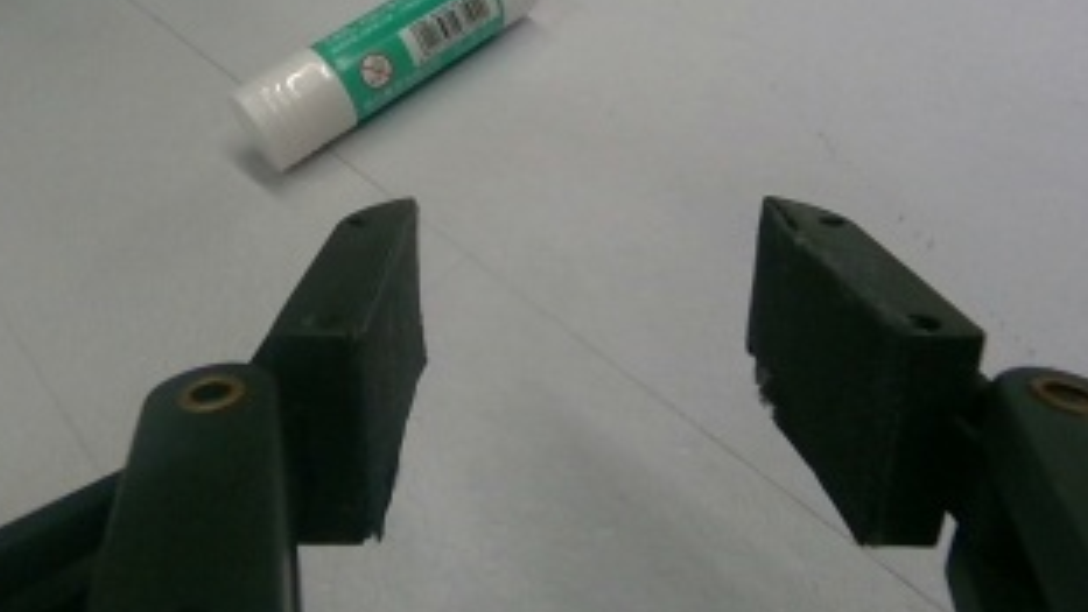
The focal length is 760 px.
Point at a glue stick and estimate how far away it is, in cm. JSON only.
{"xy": [376, 61], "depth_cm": 21.0}
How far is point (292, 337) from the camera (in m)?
0.07
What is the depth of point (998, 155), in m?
0.19
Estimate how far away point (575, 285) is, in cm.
17.9
